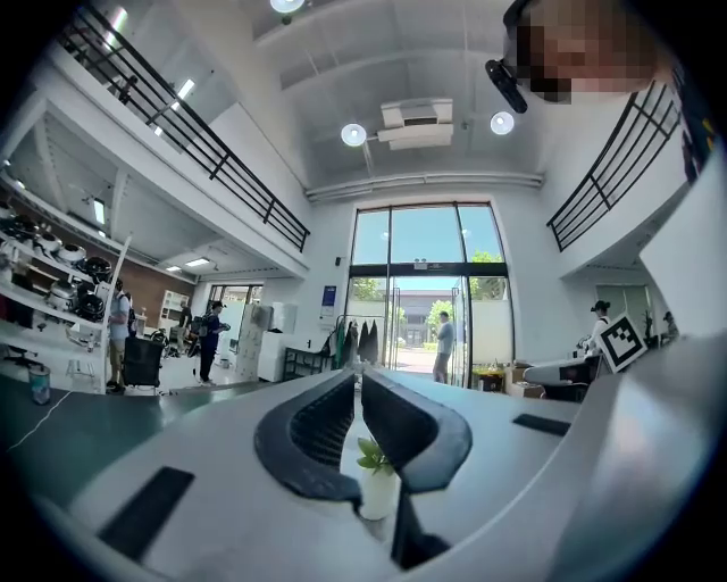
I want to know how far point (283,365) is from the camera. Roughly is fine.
3.3 metres
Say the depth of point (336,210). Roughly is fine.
4.5 metres
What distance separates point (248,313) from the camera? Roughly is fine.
3.8 metres
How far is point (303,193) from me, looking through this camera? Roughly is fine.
4.4 metres
